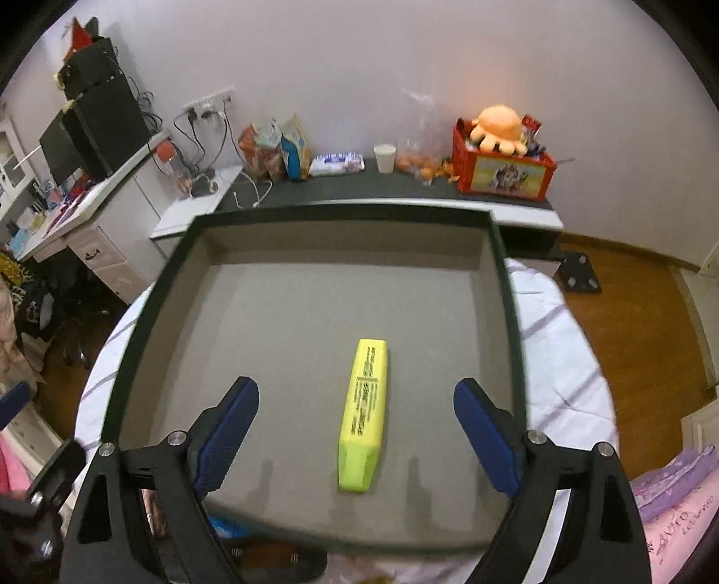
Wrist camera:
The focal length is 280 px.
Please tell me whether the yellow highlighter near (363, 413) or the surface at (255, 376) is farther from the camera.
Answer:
the surface at (255, 376)
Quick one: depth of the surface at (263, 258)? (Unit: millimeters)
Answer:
270 mm
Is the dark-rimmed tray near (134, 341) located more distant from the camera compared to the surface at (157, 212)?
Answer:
no
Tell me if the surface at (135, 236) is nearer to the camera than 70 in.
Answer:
yes
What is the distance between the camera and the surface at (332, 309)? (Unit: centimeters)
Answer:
23.1 cm
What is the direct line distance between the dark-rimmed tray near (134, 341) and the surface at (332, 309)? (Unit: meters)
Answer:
0.175 m
